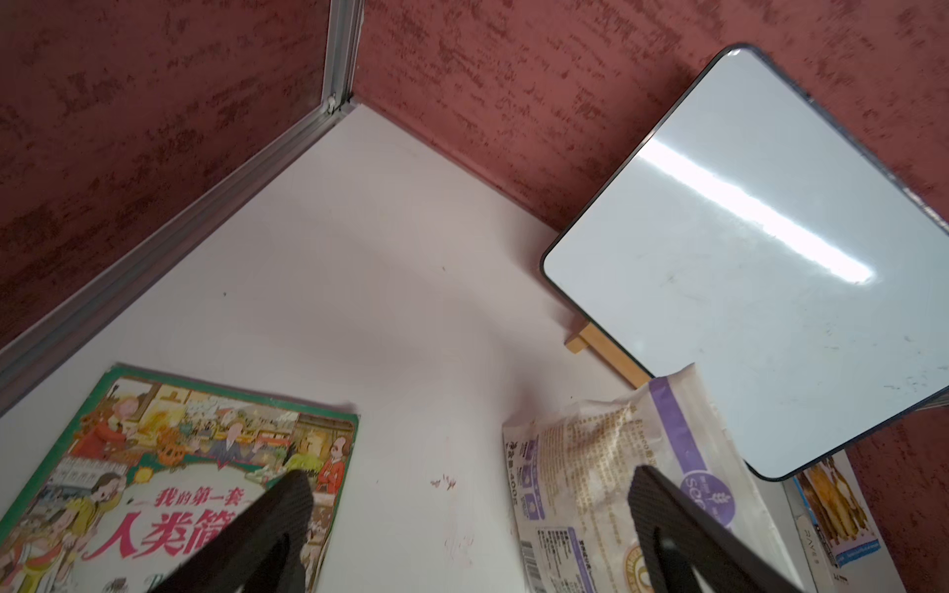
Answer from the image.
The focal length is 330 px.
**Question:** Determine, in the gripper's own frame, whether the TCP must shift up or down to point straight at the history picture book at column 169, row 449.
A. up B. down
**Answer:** B

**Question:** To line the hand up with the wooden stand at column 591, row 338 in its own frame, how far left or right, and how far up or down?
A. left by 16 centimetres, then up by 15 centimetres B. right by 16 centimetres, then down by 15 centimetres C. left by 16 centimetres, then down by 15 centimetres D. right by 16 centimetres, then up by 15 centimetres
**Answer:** B

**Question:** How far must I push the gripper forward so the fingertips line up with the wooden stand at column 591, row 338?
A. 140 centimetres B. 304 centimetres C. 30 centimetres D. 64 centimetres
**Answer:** C

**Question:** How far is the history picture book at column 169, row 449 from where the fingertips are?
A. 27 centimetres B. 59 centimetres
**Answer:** A

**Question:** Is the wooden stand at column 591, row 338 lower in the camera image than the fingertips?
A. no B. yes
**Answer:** A

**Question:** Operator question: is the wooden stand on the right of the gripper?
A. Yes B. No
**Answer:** A

